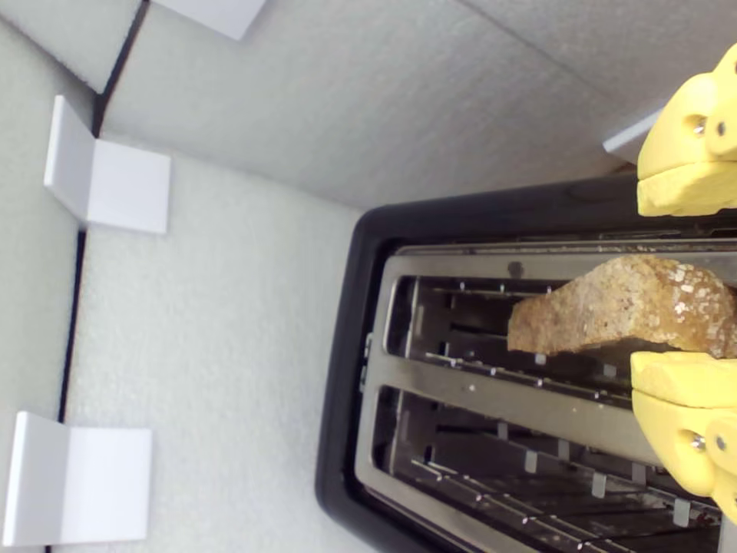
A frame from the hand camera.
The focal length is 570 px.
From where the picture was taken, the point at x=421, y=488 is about 35.0 centimeters away.
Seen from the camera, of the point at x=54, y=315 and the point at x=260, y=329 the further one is the point at x=260, y=329.
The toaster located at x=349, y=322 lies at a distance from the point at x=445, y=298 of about 7.3 centimeters.
